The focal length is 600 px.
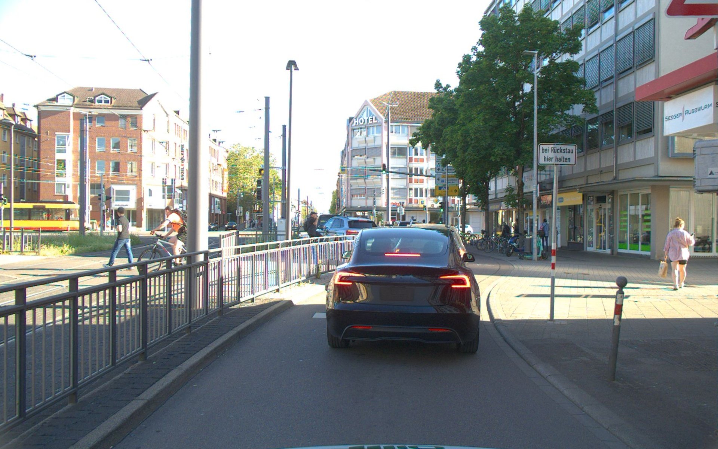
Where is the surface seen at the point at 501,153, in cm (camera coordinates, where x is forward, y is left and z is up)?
(2758, -625, 292)

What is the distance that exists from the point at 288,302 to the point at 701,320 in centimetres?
663

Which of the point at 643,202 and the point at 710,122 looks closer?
the point at 710,122

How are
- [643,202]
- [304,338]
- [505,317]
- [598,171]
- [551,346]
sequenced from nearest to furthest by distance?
1. [551,346]
2. [304,338]
3. [505,317]
4. [643,202]
5. [598,171]

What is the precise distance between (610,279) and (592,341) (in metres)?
9.96

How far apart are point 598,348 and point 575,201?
24.6 m

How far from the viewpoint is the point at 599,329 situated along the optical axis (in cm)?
857

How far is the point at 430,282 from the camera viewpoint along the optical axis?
6.56 metres

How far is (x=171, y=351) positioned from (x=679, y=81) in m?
7.51

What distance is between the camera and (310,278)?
1429cm

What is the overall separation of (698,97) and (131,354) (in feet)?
26.3

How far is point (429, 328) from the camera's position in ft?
21.3

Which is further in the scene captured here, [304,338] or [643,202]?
[643,202]

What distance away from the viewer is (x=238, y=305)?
9855mm

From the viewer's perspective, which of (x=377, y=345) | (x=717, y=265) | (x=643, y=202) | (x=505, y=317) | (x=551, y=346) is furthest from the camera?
(x=643, y=202)

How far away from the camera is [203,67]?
9.75 metres

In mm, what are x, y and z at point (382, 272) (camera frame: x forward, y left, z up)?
(6656, -197, -548)

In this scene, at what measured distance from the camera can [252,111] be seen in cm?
2600

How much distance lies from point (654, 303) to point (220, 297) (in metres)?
8.20

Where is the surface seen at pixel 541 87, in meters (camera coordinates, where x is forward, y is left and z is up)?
(28.80, -8.43, 6.07)

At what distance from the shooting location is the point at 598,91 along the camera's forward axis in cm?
3160

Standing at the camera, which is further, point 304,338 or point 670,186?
point 670,186

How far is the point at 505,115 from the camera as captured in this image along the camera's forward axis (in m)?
30.4
